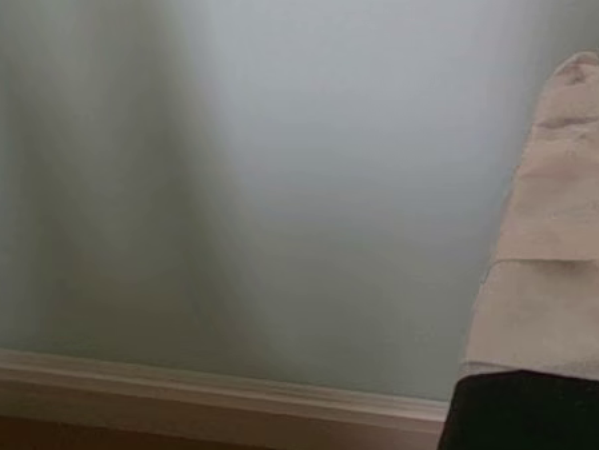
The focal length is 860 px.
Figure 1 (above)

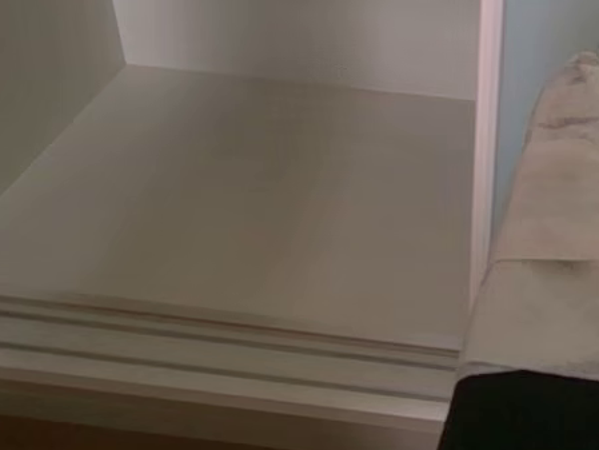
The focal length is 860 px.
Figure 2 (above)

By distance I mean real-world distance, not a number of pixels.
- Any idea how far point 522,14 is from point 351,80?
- 715 mm
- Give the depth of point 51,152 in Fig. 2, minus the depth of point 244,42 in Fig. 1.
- 565 mm
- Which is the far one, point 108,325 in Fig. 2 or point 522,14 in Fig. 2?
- point 108,325 in Fig. 2
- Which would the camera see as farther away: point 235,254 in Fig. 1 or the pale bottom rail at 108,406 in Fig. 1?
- the pale bottom rail at 108,406 in Fig. 1
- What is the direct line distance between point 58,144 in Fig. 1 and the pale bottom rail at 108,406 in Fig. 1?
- 308 mm
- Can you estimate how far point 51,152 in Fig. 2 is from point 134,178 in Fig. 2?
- 125 mm
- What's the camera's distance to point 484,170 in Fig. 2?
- 637 mm
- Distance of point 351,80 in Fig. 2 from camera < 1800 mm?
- yes
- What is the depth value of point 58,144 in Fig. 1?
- 758 mm
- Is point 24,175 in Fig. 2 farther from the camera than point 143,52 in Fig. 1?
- yes
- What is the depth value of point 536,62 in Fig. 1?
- 578 mm
